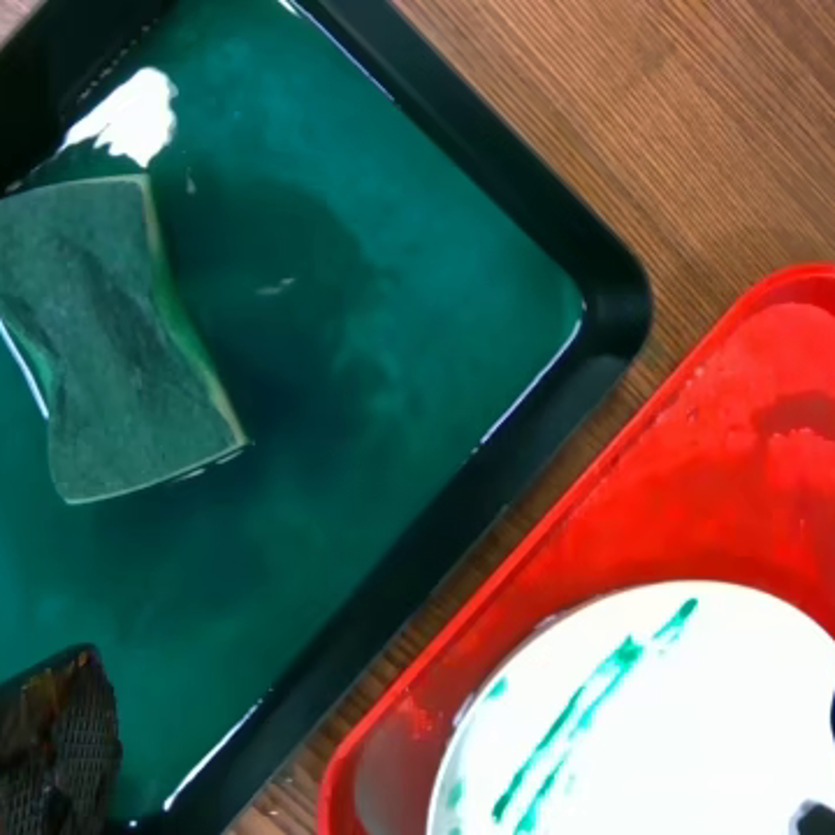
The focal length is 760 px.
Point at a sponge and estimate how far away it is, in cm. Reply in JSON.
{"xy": [54, 251], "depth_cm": 20.8}
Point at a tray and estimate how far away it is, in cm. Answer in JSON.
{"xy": [379, 235], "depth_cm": 25.3}
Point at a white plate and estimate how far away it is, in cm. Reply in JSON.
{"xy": [648, 722], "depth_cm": 30.0}
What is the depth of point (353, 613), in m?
0.265
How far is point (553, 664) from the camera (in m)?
0.288
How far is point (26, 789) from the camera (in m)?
0.080
